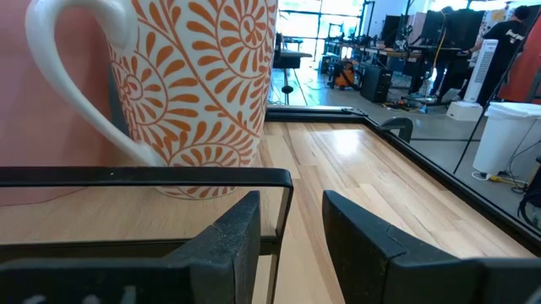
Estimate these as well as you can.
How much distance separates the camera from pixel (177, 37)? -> 0.3ft
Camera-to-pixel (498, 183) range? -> 7.5ft
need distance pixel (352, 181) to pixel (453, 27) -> 15.2ft
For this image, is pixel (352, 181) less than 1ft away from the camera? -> no
